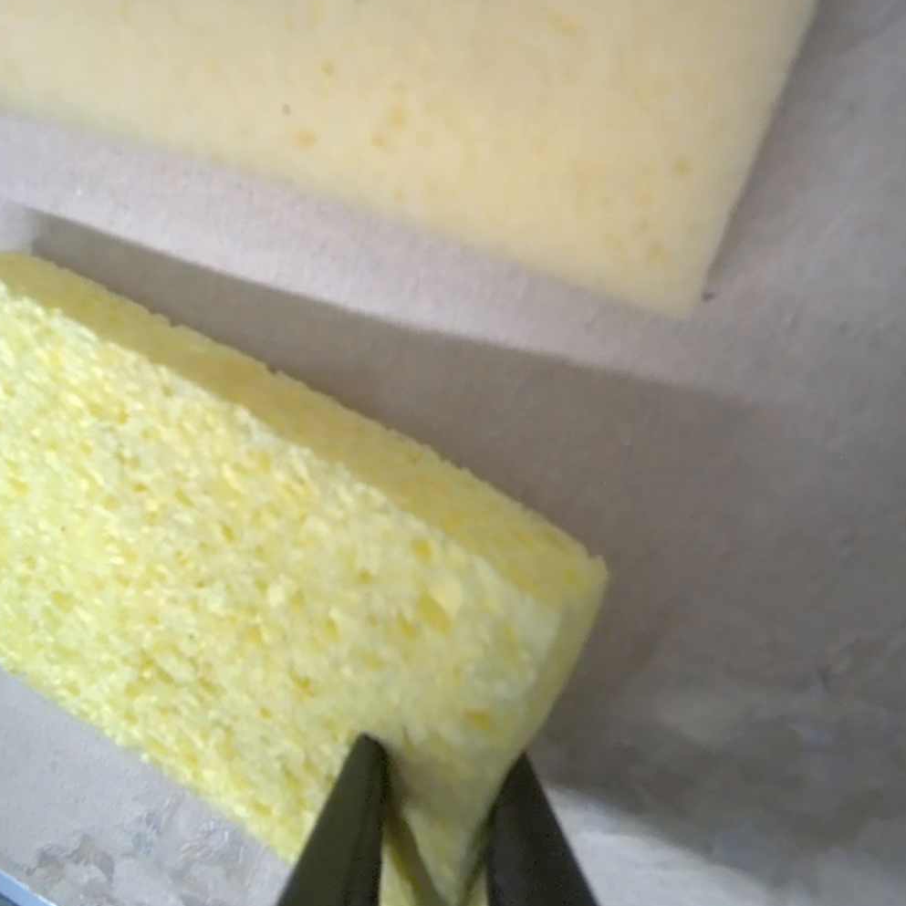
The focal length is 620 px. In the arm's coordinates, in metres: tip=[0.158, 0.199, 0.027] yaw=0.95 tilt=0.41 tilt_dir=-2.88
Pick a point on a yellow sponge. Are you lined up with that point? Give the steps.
Yellow sponge: pixel (234, 528)
Spot straight below the gripper: (439, 776)
Error right in the picture ≈ -0.028 m
Error up in the picture ≈ 0.036 m
Picture right, in the arm's axes = (cos(yaw), sin(yaw)) = (cos(0.95), sin(0.95)) = (0.582, 0.813)
Picture up, in the arm's axes = (-sin(yaw), cos(yaw)) = (-0.813, 0.582)
Move = error right × picture right + error up × picture up = -0.028 × (0.582, 0.813) + 0.036 × (-0.813, 0.582) = (-0.046, -0.002) m
New position = tip + move = (0.158, 0.199) + (-0.046, -0.002) = (0.112, 0.197) m
Distance to move = √((-0.046)² + (-0.002)²) = 0.046 m
Lined up (within 0.02 m)? 0.046 ≥ 0.02, so no
